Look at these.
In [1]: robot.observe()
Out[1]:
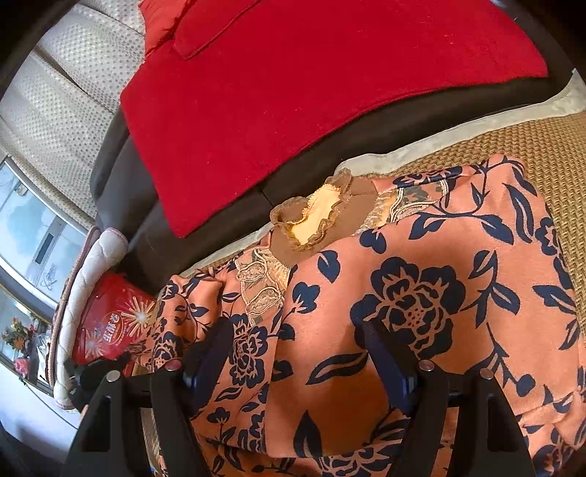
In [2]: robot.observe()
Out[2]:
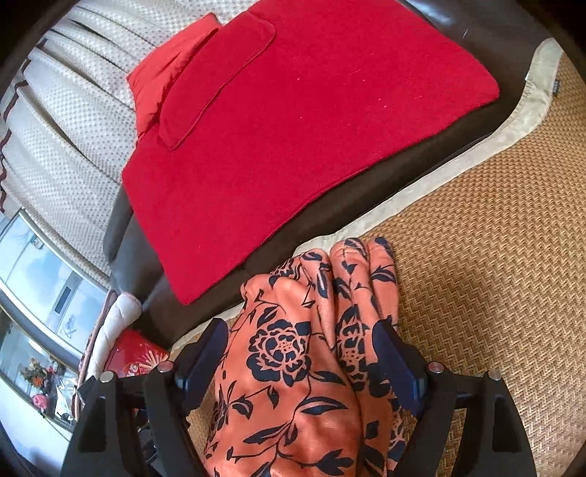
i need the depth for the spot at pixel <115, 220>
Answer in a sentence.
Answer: The camera sees the spot at pixel <115, 220> at a depth of 67.4 centimetres.
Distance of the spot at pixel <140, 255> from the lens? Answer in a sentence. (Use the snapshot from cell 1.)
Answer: The z-distance from the camera to the spot at pixel <140, 255> is 56.5 centimetres.
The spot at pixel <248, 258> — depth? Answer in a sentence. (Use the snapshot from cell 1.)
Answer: In camera coordinates, the spot at pixel <248, 258> has a depth of 30.2 centimetres.
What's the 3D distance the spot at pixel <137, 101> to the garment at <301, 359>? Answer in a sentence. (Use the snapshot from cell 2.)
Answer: The straight-line distance between the spot at pixel <137, 101> and the garment at <301, 359> is 89.1 centimetres.
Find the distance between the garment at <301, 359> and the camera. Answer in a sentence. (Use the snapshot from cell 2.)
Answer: The camera is separated from the garment at <301, 359> by 16.9 centimetres.
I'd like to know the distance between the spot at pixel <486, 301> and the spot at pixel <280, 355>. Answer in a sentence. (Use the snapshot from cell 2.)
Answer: A string stretched from the spot at pixel <486, 301> to the spot at pixel <280, 355> would measure 18.3 centimetres.
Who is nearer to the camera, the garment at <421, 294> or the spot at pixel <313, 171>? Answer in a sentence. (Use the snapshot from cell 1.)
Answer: The garment at <421, 294> and the spot at pixel <313, 171> differ in depth, and the closer of them is the garment at <421, 294>.
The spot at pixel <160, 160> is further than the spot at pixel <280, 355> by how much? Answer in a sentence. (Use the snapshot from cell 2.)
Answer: Behind the spot at pixel <280, 355>, at a greater camera distance, sits the spot at pixel <160, 160>, by 30.2 centimetres.
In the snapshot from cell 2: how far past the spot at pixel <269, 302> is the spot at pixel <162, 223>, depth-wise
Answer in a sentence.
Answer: The distance from the camera to the spot at pixel <162, 223> exceeds that to the spot at pixel <269, 302> by 28.7 centimetres.
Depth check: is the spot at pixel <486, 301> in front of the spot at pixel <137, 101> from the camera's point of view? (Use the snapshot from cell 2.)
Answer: Yes.
